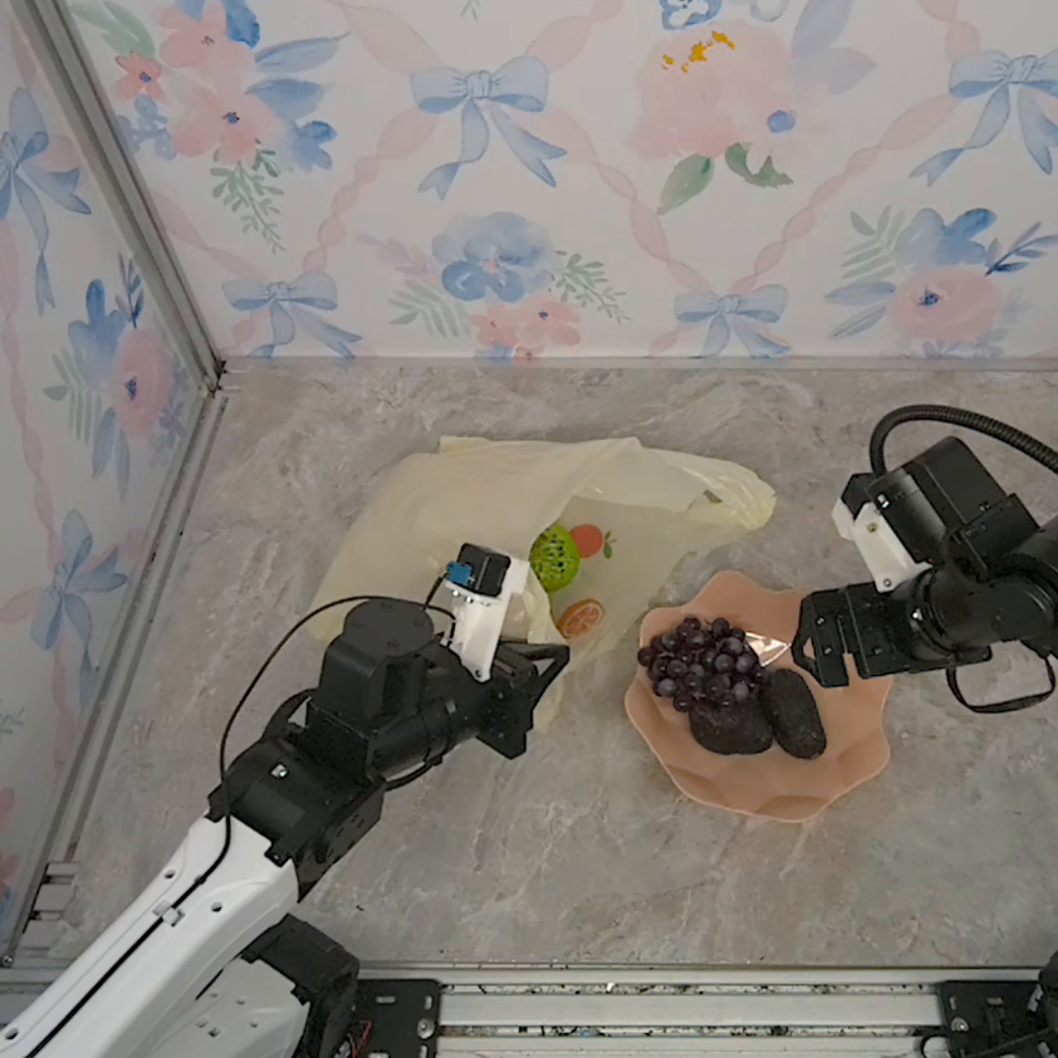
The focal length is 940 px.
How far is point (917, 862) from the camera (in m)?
0.850
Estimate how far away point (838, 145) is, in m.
1.048
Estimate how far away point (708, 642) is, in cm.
91.9
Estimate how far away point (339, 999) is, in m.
0.659
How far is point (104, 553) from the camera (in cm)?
103.2
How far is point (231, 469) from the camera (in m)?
1.143
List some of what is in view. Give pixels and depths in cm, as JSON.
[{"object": "purple grape bunch", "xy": [711, 662], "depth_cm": 89.7}]
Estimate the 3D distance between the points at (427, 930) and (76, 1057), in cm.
40.2
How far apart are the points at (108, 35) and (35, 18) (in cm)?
6.5
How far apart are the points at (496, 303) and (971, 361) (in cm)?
65.1
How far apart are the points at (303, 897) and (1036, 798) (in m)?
0.675
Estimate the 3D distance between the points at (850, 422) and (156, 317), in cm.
88.2
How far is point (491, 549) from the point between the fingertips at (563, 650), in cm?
12.8
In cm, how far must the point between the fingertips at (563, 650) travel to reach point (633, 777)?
20.3
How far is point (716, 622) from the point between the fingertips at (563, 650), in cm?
22.0
